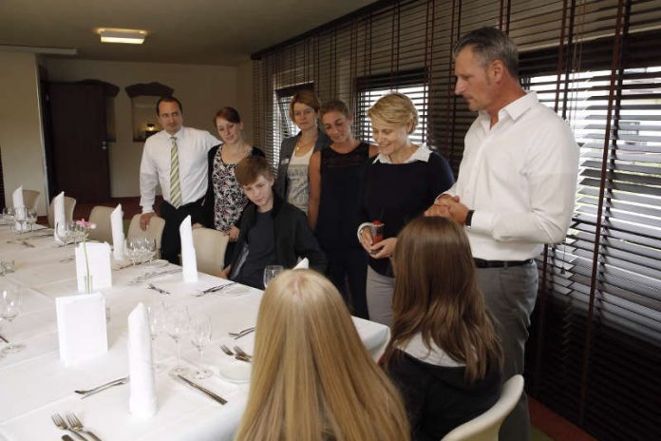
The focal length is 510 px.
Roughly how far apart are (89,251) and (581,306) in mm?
2364

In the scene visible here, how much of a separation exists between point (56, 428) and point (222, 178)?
2380 millimetres

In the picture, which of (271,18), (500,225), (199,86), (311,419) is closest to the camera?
(311,419)

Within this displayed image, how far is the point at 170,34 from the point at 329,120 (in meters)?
4.59

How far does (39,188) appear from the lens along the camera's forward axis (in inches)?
332

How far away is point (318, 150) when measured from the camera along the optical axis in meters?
3.22

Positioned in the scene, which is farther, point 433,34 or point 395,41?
point 395,41

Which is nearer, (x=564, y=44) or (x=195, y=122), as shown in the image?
(x=564, y=44)

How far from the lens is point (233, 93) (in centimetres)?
1076

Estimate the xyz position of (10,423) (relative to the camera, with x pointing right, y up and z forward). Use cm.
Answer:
(-76, -48, 122)

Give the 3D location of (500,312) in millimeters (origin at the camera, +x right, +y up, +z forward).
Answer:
(643, -346, 1938)

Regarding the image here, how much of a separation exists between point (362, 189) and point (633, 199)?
48.6 inches

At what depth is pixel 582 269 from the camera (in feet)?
8.51

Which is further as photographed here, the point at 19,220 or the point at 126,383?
the point at 19,220

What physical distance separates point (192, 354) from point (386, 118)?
1359mm

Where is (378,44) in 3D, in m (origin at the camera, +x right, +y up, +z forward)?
(0.45, 1.67, 4.86)

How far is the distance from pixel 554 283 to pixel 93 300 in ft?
7.40

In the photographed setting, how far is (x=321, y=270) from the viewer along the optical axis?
2.53 meters

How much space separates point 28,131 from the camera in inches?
325

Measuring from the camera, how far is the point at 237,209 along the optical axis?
3.46 m

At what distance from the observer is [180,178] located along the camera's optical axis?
12.0 ft

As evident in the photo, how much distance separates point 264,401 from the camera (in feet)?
3.16

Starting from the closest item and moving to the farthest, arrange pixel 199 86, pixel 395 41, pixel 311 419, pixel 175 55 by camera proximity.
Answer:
1. pixel 311 419
2. pixel 395 41
3. pixel 175 55
4. pixel 199 86
